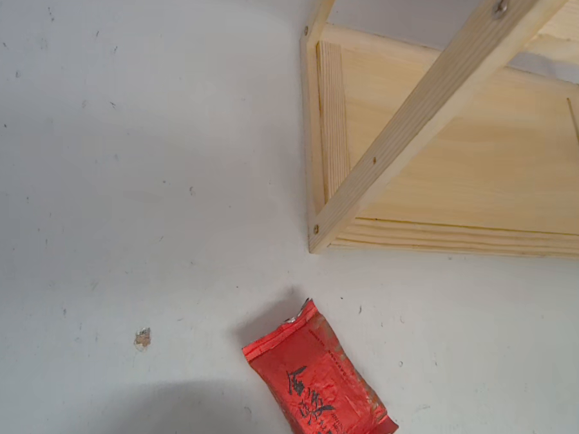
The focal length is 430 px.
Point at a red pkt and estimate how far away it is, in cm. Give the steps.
Location: (333, 408)
Edges: (288, 420), (358, 373)
Span in pixels = √((358 − 288)² + (420 − 373)²) = 84 px
Physical span ≈ 5.1 cm
Distance = focal length × physical span ÷ span in pixels = 430 × 5.1 ÷ 84 = 26.1 cm
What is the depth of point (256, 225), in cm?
31.2
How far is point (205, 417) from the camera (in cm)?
26.3
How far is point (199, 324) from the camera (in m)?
0.28
